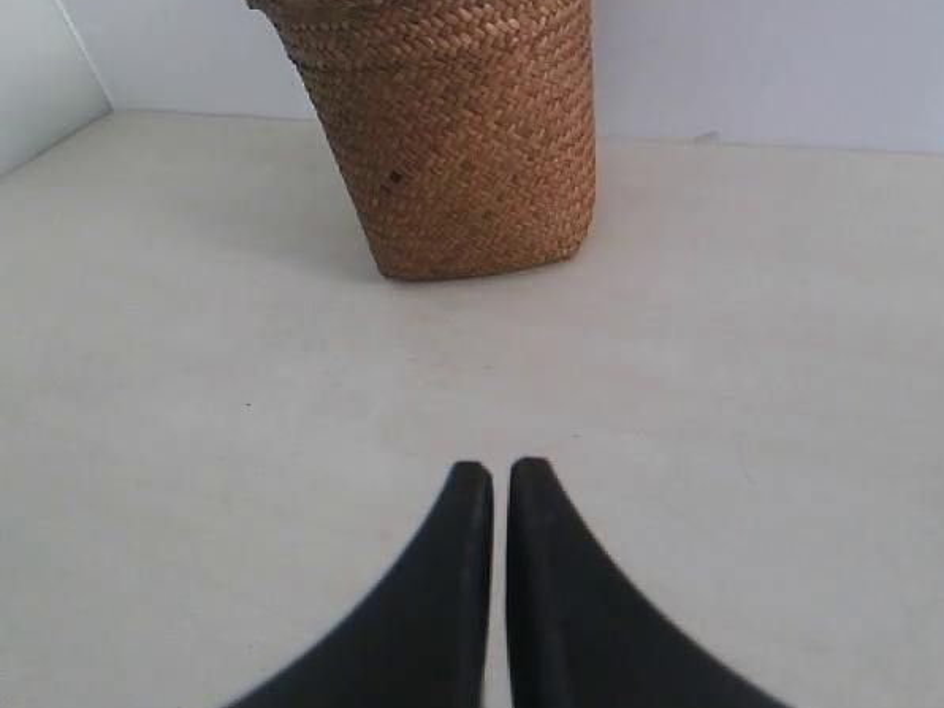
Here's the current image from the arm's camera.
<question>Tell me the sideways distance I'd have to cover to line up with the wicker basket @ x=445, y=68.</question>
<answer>31 millimetres to the left</answer>
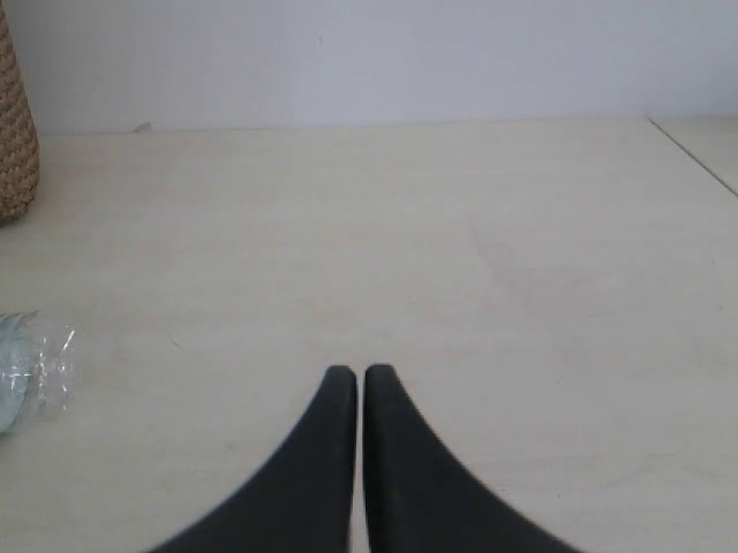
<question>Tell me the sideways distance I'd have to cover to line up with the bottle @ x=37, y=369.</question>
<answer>201 millimetres to the left</answer>
